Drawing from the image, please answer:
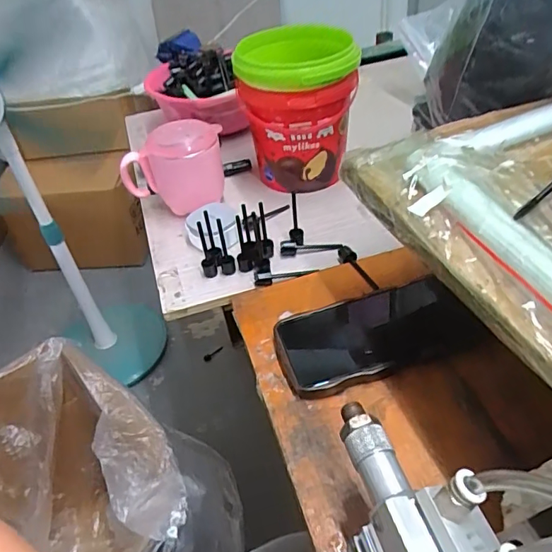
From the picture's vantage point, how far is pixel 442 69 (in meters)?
0.48

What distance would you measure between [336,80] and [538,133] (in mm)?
222

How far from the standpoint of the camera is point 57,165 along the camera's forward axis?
1373 millimetres

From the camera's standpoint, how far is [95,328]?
128.5 cm

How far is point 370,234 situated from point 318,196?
0.324 ft

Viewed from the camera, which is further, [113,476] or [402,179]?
[113,476]

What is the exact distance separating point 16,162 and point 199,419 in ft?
2.35

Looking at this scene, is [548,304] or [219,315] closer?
[548,304]

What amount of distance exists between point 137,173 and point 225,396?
764 millimetres

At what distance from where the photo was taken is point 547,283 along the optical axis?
0.24 metres

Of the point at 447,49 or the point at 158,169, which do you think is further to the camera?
the point at 158,169

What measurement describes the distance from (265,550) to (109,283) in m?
1.24

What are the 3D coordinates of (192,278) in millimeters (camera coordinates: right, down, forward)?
(-83, 2, 498)

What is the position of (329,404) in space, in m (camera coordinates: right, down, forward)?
(0.040, 0.096, 0.373)

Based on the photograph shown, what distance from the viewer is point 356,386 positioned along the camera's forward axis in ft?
1.24

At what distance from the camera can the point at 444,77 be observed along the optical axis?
1.568 feet

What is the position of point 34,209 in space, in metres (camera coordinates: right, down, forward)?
(-0.525, -0.145, 1.084)

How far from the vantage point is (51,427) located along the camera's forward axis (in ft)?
2.75

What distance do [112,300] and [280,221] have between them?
117.5 cm

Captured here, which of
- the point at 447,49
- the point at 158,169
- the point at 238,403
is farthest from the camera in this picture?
the point at 238,403

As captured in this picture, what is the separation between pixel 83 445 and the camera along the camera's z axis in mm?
946

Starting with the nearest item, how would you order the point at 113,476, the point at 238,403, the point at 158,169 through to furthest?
the point at 158,169
the point at 113,476
the point at 238,403

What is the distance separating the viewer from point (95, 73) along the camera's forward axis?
4.728 feet
